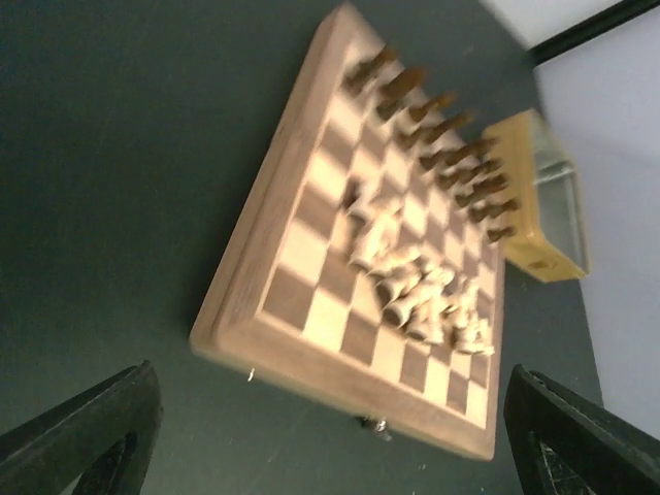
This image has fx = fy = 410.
### Find which of point column 416, row 63 and point column 76, row 183 lies farther from the camera.
Point column 416, row 63 is farther.

### Measure how much further back point column 272, row 138 is relative to point column 62, row 209.
The gap is 0.098 m.

### What's the camera's distance to point column 103, row 32?
About 0.226 m.

